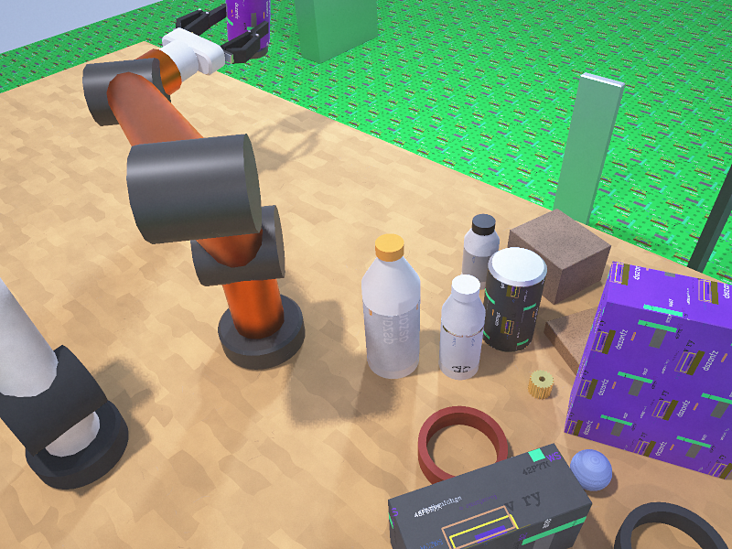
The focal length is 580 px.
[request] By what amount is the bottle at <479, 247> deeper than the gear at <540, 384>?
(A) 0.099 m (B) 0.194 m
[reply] (A)
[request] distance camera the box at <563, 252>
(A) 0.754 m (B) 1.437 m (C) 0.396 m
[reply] (A)
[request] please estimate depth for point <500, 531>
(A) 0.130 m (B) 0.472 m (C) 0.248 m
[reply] (B)
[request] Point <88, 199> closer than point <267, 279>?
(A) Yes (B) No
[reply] (B)
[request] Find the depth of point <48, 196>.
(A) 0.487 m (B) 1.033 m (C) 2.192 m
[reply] (B)
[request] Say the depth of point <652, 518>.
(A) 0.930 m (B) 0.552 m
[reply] (B)
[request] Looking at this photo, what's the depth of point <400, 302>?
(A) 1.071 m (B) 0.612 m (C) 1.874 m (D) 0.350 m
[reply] (B)
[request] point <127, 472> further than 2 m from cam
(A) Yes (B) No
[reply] (B)
